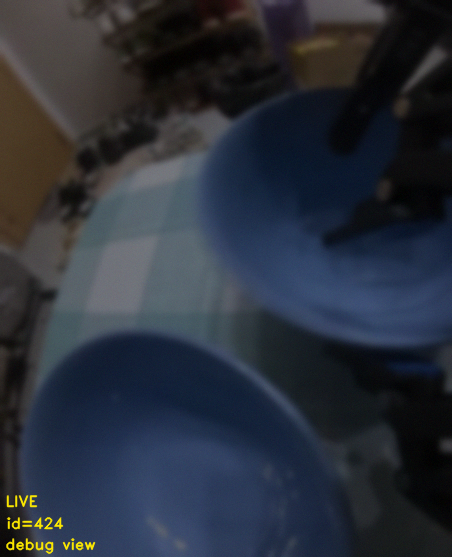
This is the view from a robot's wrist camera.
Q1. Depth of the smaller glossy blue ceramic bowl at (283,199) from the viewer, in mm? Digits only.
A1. 168

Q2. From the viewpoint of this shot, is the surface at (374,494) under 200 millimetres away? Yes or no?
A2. yes

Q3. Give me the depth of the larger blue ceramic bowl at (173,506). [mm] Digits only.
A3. 133

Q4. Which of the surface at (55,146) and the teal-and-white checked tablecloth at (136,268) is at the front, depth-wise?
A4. teal-and-white checked tablecloth at (136,268)

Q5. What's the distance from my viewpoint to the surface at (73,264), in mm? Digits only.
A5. 299

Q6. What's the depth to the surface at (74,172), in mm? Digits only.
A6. 1547

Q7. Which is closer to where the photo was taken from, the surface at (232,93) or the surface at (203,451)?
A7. surface at (203,451)

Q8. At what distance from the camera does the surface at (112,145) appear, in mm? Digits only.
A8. 1336

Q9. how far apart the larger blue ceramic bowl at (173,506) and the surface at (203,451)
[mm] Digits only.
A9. 47

